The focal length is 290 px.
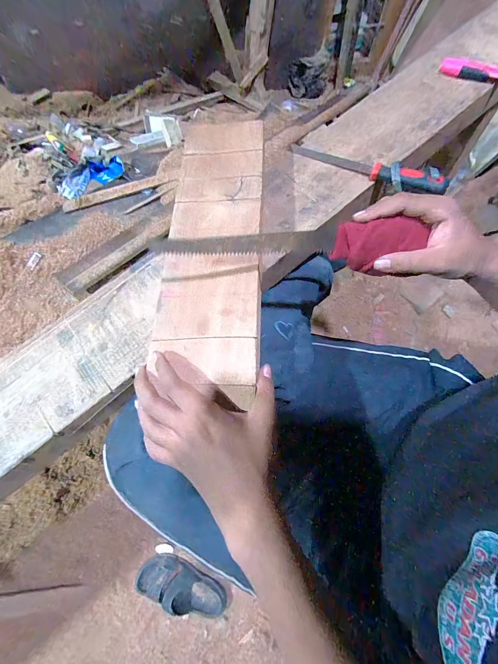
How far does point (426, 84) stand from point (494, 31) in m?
0.192

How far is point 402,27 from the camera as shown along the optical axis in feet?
4.370

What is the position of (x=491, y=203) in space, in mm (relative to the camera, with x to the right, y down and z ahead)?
(1013, -538, 1201)

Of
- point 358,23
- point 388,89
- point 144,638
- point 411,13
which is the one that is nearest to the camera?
point 388,89

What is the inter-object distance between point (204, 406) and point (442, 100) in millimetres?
633

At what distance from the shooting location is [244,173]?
0.395m

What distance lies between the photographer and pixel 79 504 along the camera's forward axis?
2.732ft

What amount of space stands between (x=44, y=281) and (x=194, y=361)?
709 millimetres

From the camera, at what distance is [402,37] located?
1.379 m

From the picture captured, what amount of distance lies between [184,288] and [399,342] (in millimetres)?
997

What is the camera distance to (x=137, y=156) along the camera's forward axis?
100.5cm

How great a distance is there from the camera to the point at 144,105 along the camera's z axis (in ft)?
4.739

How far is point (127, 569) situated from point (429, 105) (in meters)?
1.363

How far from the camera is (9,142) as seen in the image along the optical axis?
97.4 cm

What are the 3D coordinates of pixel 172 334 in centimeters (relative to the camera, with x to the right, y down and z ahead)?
(-8.4, 0.3, 31.7)

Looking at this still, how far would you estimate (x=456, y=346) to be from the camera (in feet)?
3.718

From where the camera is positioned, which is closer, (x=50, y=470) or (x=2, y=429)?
(x=2, y=429)

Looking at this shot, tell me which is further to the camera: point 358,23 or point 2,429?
point 358,23

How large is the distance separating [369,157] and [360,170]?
0.030m

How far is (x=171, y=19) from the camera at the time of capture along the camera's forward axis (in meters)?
1.275

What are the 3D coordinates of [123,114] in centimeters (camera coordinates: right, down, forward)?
(-65.8, -113.9, 150.3)

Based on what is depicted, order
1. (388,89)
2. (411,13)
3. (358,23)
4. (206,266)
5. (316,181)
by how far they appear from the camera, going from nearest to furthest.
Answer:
(206,266), (316,181), (388,89), (411,13), (358,23)

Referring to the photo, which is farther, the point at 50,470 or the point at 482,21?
the point at 50,470
